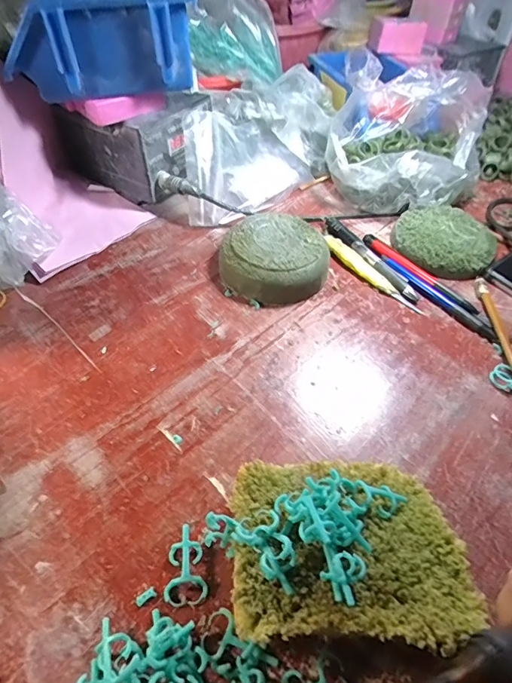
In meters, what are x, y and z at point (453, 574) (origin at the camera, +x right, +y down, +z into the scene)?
(0.110, 0.129, 0.242)

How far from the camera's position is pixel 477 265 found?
0.44 metres

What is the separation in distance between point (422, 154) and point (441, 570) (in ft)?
1.28

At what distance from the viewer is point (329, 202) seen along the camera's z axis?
533mm

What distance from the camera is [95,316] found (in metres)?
0.39

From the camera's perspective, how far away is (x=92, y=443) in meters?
0.31

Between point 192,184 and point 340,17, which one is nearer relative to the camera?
point 192,184

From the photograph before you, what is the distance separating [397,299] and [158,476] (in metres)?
0.28

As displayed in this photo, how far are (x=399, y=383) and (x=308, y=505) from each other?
164mm

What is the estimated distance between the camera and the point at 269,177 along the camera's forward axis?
0.53 m

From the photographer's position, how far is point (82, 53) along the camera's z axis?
0.39m

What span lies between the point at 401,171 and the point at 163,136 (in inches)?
10.04

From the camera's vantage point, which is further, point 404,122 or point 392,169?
point 404,122

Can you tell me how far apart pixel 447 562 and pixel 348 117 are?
494 mm

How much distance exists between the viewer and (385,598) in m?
0.22

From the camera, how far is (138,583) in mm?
256

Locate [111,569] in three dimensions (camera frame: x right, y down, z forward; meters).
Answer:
(-0.086, 0.136, 0.260)

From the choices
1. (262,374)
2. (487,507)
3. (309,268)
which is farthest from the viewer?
(309,268)

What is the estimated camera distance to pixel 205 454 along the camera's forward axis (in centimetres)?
31.1

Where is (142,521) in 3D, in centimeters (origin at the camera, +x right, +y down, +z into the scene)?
(-7.2, 11.5, 27.9)

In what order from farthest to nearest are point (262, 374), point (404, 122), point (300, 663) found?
point (404, 122), point (262, 374), point (300, 663)

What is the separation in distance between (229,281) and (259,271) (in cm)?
3.8

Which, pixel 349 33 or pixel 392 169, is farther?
pixel 349 33
